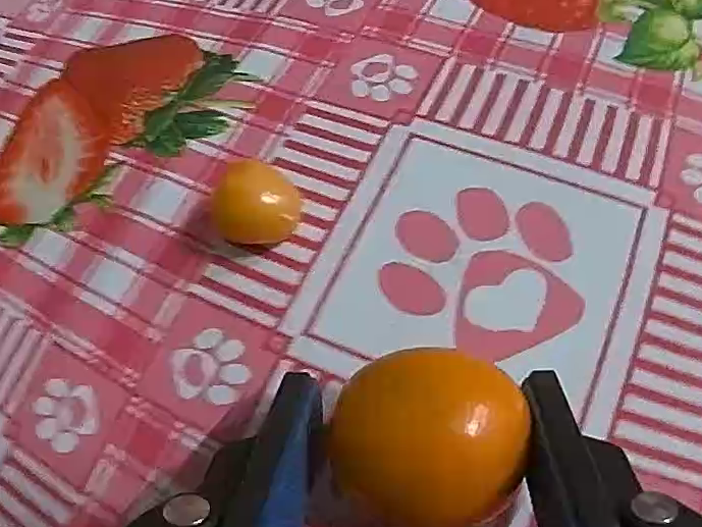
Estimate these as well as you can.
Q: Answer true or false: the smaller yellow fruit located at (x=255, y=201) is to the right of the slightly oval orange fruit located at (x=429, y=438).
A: False.
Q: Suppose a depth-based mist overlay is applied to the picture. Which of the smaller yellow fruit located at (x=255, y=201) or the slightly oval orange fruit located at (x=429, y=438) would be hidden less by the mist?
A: The slightly oval orange fruit.
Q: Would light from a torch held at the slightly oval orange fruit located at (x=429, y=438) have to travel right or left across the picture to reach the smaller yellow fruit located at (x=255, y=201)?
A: Left.
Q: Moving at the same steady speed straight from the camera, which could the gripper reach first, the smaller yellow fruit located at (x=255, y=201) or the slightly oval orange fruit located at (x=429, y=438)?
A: The slightly oval orange fruit.
